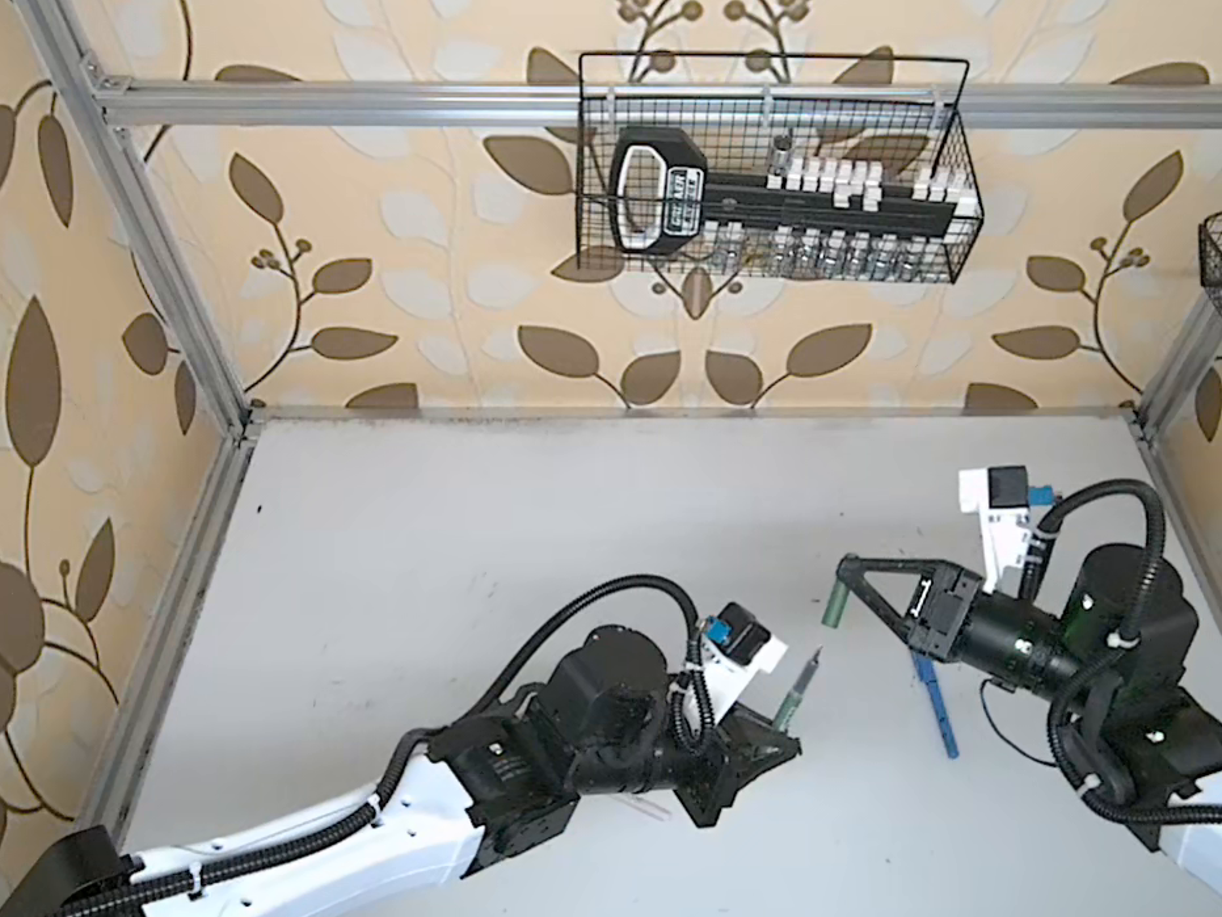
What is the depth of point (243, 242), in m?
1.073
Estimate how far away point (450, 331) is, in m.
1.163
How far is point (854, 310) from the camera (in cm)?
114.2
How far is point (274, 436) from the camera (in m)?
1.226
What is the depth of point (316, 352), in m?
1.191
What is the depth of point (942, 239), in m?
0.866
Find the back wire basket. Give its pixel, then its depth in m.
(779, 196), 0.840 m
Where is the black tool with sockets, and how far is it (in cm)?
(816, 214), 84.3 cm
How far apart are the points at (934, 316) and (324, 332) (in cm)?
73.1
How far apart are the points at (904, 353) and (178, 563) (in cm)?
91.0
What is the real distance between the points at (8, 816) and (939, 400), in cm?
110.1
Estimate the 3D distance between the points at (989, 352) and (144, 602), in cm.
102.8
